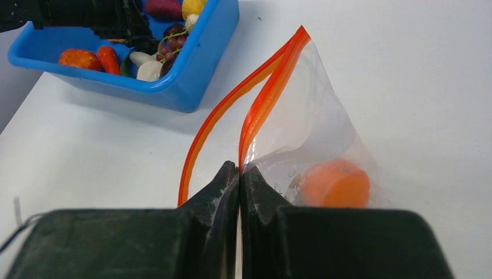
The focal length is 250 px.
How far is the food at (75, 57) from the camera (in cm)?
48.7
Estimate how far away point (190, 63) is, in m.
0.373
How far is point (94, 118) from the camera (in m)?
0.516
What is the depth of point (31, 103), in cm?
59.1
